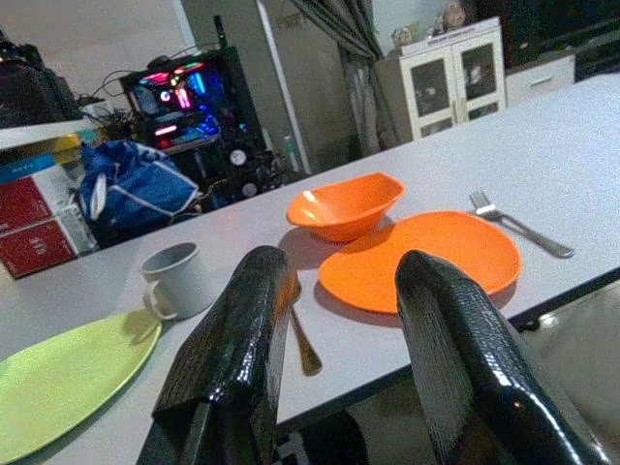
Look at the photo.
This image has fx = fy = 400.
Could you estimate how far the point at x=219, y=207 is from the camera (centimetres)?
115.9
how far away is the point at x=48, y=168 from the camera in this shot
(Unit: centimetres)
92.0
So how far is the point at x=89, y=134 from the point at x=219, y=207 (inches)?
16.3
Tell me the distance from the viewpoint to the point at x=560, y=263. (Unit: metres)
0.396
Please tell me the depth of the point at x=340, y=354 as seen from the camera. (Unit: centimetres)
36.7
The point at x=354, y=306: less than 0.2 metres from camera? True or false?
False
